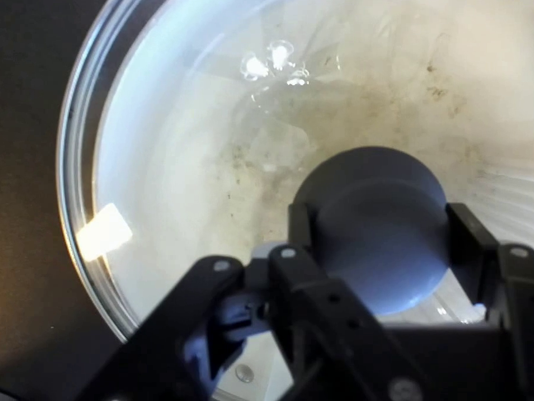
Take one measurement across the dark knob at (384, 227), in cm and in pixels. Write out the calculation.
Real size ≈ 6.2 cm
Edge pixels: (316, 168), (443, 277)
Size in pixels = √((443 - 316)² + (277 - 168)²) = 167 px
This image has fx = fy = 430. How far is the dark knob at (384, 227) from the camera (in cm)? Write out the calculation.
Depth = focal length · real size / size in pixels = 430 · 6.2 / 167 = 16.0 cm
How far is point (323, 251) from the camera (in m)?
0.15
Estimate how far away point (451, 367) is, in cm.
8.5
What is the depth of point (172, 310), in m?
0.10
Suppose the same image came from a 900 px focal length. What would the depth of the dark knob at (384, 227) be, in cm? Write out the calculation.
Depth = focal length · real size / size in pixels = 900 · 6.2 / 167 = 33.4 cm
